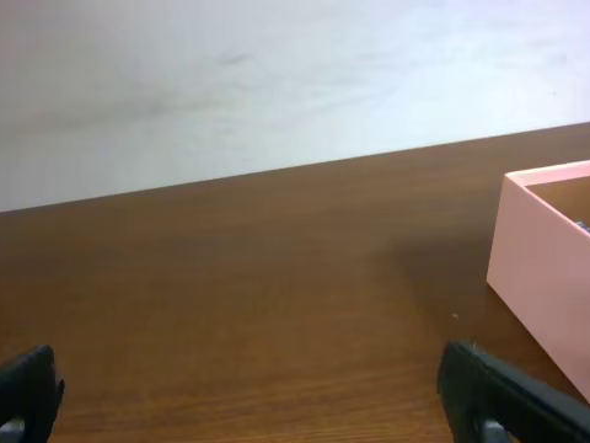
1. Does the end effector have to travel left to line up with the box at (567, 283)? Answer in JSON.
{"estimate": false}
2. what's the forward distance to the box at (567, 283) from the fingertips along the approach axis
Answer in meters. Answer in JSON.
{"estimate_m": 0.125}
